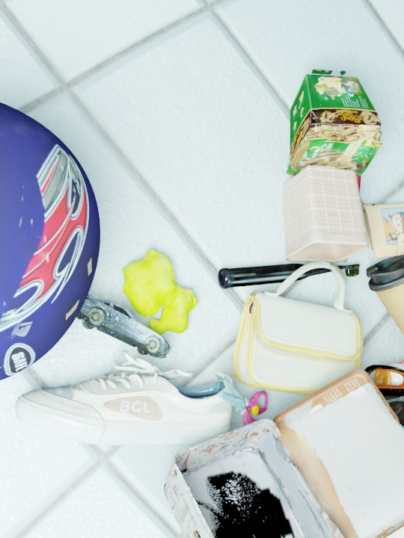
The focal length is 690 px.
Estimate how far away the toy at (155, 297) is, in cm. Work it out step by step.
Edge pixels: (134, 261), (185, 330)
Real span across the line of sight ≈ 10.3 cm
Span in pixels = √((185 − 134)² + (330 − 261)²) = 86 px
Depth = focal length × real span ÷ span in pixels = 690 × 10.3 ÷ 86 = 82.6 cm
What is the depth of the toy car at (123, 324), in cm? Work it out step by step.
Edge pixels: (80, 307), (169, 349)
Real span across the line of sight ≈ 11.3 cm
Span in pixels = √((169 − 80)² + (349 − 307)²) = 98 px
Depth = focal length × real span ÷ span in pixels = 690 × 11.3 ÷ 98 = 79.6 cm
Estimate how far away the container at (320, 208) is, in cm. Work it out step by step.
Edge pixels: (326, 166), (326, 262)
Real span across the line of sight ≈ 12.9 cm
Span in pixels = 262 − 166 = 96 px
Depth = focal length × real span ÷ span in pixels = 690 × 12.9 ÷ 96 = 92.7 cm
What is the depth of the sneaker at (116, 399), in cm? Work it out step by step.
Edge pixels: (16, 404), (244, 404)
Real span across the line of sight ≈ 25.2 cm
Span in pixels = 244 − 16 = 228 px
Depth = focal length × real span ÷ span in pixels = 690 × 25.2 ÷ 228 = 76.3 cm
